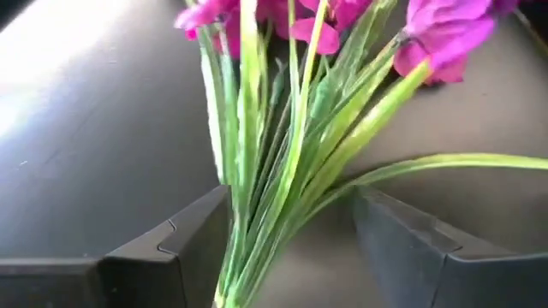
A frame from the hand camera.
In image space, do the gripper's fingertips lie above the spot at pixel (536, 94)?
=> no
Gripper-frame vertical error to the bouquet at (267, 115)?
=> up by 2.8 cm
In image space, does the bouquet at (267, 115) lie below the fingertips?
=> no
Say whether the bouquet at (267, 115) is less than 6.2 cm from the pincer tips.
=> yes
